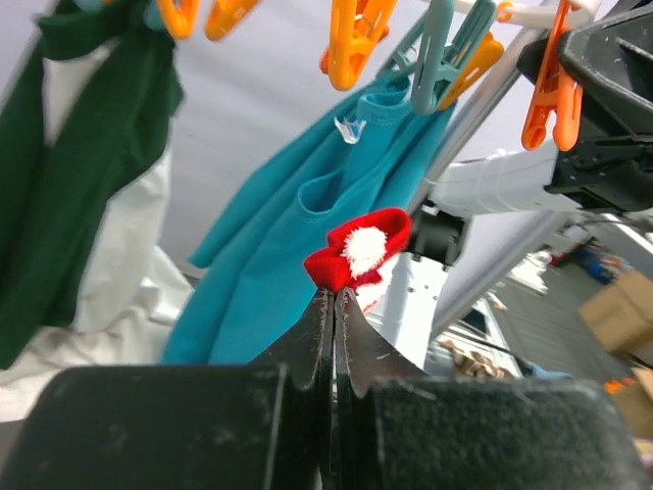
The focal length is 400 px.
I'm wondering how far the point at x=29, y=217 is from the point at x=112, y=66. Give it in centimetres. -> 17.4 cm.
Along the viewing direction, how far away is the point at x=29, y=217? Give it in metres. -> 0.368 m.
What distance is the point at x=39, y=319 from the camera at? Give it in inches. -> 15.7 in.
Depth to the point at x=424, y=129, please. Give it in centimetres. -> 29.7 cm.
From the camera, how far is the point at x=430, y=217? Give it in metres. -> 0.510 m.
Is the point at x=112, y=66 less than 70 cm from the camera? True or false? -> True.
